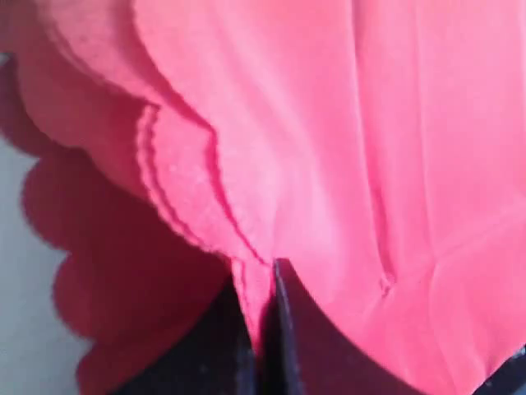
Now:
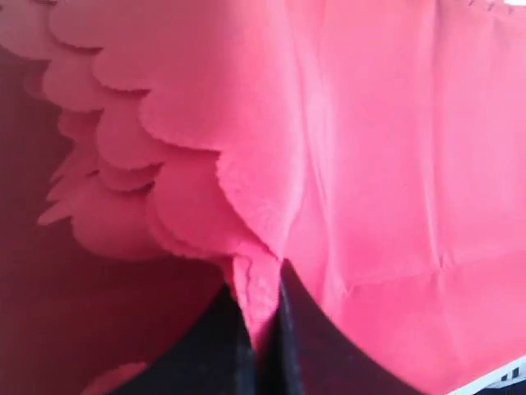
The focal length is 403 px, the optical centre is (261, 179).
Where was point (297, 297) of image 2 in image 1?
on the gripper
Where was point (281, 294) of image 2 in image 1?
on the gripper
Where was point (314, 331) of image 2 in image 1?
on the gripper
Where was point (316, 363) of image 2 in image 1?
on the gripper
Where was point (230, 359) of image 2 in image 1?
on the gripper
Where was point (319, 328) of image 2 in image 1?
on the gripper
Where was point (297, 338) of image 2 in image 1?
on the gripper
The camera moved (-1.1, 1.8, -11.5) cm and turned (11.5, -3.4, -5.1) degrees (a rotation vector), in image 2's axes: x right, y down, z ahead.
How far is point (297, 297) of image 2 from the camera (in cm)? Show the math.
Same point in image 1: it moves with the camera, so can't triangulate
Estimated depth ≈ 9.2 cm
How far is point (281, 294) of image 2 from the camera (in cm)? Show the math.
Same point in image 1: it moves with the camera, so can't triangulate
Estimated depth ≈ 9.3 cm
